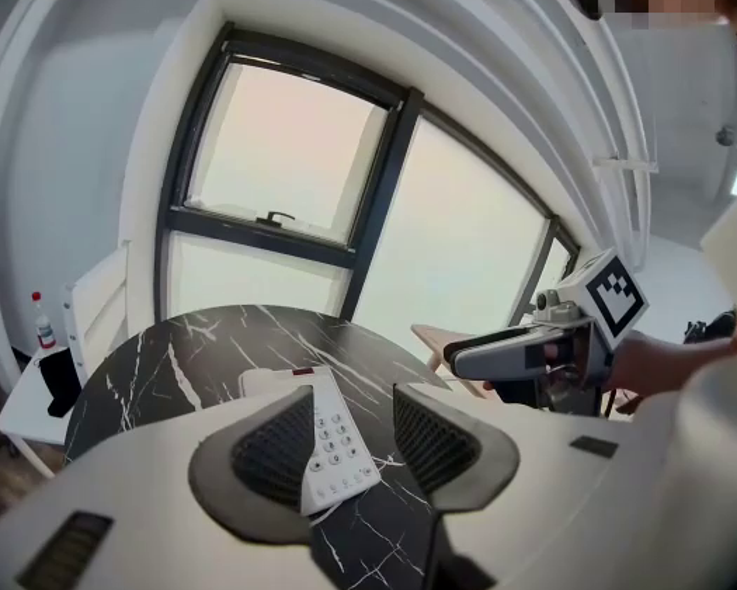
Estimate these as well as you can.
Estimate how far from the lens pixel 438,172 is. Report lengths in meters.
1.055 meters
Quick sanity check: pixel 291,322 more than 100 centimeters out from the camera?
No
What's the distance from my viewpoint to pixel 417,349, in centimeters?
149.2 centimeters
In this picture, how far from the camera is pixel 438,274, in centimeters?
130.3 centimeters
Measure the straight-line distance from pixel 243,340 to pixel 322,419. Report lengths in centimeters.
29.5 centimeters
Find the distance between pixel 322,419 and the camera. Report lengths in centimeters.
29.0 centimeters
